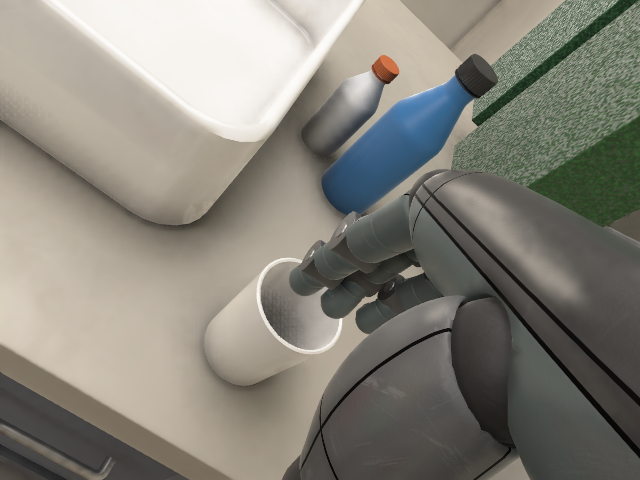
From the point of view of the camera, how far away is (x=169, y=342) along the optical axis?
1.227 ft

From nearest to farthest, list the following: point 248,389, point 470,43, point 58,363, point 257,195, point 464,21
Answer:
point 58,363
point 248,389
point 257,195
point 470,43
point 464,21

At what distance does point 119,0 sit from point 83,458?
745mm

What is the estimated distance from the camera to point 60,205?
37.5 cm

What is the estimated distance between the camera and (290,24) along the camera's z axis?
689 millimetres

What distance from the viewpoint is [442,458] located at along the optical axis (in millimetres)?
85

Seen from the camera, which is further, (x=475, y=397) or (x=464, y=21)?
(x=464, y=21)

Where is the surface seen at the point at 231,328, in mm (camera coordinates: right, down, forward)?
(-64, 64, 351)

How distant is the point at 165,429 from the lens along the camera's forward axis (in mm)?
341

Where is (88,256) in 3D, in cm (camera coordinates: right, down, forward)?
(-17.7, 1.3, 36.9)

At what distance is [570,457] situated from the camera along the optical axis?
6.3 centimetres

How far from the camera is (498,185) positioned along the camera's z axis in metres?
0.116

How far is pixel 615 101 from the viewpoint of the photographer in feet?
1.533

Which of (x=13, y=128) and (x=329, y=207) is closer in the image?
(x=13, y=128)

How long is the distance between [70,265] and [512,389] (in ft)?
1.162

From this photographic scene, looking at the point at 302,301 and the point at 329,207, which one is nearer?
the point at 302,301

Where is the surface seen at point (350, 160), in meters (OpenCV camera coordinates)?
(0.034, -0.089, 0.538)

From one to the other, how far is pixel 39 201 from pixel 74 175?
38 millimetres

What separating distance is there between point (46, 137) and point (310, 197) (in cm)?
27.5

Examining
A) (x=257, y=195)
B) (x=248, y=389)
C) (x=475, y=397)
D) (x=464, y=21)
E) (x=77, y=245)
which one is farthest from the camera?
(x=464, y=21)

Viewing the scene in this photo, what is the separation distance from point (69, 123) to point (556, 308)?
373 mm

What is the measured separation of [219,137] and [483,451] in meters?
0.290

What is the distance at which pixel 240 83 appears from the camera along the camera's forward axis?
1.818 ft
